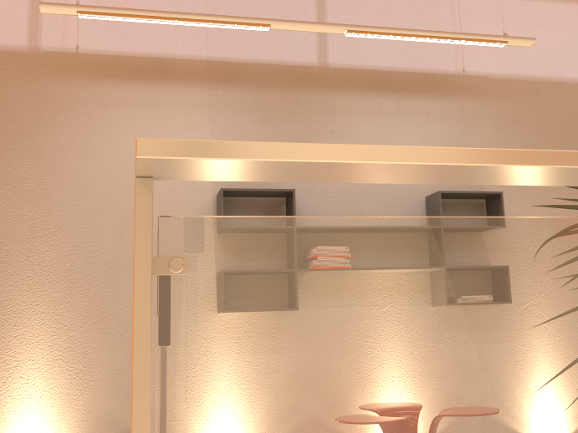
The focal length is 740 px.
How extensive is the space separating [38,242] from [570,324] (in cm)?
397

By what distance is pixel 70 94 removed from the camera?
16.2ft

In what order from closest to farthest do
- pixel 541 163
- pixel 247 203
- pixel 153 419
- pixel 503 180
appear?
pixel 541 163, pixel 503 180, pixel 153 419, pixel 247 203

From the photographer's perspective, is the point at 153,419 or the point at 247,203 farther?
the point at 247,203

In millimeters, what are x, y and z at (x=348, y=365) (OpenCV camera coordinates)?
(104, 260, 1303)

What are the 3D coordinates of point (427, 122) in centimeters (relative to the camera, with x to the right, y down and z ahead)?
(102, -70, 543)

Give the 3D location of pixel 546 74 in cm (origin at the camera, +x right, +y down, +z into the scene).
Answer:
(203, -112, 571)

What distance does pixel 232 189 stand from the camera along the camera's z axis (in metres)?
4.81

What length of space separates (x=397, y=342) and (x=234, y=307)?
30 cm

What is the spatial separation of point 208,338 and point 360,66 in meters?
4.38

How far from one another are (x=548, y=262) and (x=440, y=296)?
24cm

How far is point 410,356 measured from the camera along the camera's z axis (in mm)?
1328

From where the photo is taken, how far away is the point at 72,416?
4666mm

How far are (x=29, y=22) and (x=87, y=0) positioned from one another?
1.33 feet

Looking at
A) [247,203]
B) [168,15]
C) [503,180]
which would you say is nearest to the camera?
[503,180]

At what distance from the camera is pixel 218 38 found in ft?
17.1

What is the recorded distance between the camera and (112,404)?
4.72 m

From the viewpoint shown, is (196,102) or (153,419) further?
(196,102)

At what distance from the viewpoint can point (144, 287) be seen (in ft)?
3.99

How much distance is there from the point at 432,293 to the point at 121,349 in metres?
3.73

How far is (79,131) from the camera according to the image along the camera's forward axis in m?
4.92

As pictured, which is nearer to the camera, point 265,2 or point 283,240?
point 283,240

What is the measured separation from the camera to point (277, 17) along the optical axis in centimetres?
531
